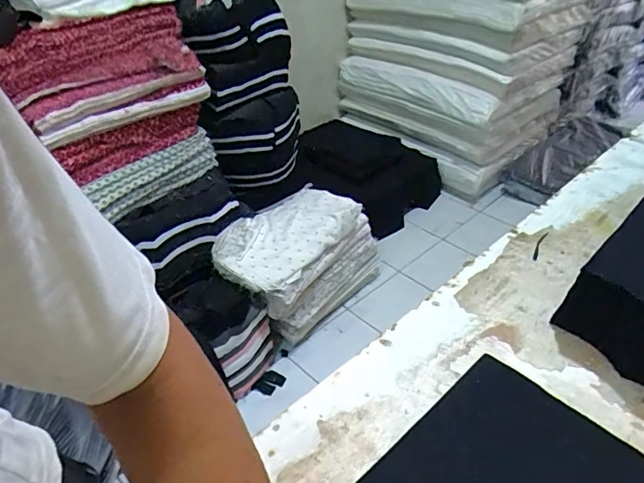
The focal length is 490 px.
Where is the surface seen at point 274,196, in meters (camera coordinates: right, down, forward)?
(-0.228, -0.216, 2.318)

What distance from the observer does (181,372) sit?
31.1 cm

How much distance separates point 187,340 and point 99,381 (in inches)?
2.54

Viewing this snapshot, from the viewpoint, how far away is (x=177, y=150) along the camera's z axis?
156.3 centimetres

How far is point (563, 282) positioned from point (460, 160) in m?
1.701

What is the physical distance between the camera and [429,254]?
202.2 centimetres

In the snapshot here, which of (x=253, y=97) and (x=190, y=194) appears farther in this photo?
(x=253, y=97)

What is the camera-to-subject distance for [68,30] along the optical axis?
4.387 ft

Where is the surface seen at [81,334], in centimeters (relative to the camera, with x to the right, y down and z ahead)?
(-12.7, 4.9, 25.7)

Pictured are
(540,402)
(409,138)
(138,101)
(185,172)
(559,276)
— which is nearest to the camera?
(540,402)

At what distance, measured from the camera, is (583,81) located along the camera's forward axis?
7.549 feet

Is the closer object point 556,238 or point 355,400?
point 355,400

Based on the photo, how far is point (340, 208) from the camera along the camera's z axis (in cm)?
165.6

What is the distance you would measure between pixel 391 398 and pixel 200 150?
4.121ft

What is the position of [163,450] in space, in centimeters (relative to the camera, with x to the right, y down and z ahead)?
(-9.5, 12.5, 29.1)

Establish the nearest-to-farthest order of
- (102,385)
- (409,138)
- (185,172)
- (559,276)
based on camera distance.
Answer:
(102,385), (559,276), (185,172), (409,138)

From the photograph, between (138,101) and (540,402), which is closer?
(540,402)

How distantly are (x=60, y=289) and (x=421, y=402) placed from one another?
0.422 m

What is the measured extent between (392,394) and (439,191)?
1.878 metres

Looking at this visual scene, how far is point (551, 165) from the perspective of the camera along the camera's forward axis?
2192 millimetres

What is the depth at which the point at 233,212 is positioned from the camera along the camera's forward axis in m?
1.639

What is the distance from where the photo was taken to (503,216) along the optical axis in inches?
84.36

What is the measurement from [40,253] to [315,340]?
151.6 centimetres
